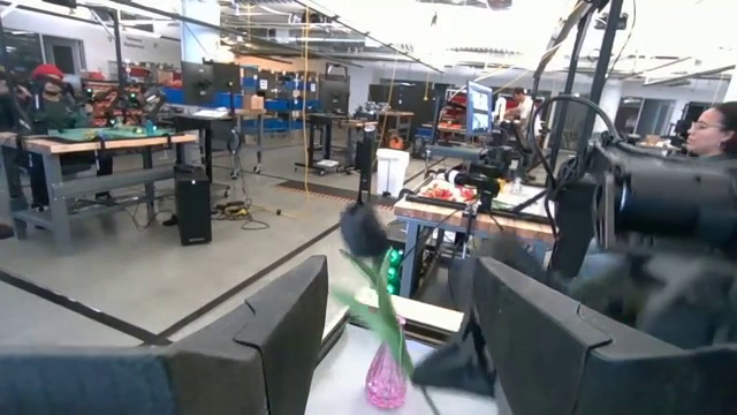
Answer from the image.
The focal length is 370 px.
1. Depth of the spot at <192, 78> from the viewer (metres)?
Depth: 3.811 metres.
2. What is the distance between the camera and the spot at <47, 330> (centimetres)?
Roughly 199.2 centimetres from the viewpoint.
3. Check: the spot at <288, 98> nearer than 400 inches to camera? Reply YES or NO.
YES.
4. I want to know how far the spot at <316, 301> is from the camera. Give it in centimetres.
8.7 centimetres, roughly.
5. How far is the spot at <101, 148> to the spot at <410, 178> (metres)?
Close to 3.395 metres.
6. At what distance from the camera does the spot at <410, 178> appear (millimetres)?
Around 5017 millimetres.
